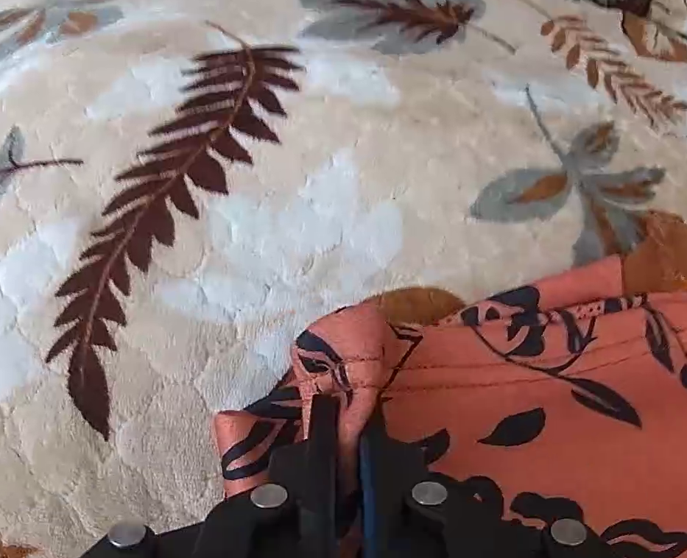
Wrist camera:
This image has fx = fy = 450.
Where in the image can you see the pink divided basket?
not in this picture

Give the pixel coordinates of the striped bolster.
no striped bolster in view

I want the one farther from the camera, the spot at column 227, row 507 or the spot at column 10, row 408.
the spot at column 10, row 408

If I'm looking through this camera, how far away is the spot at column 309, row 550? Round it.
7 cm

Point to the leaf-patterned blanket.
column 118, row 225

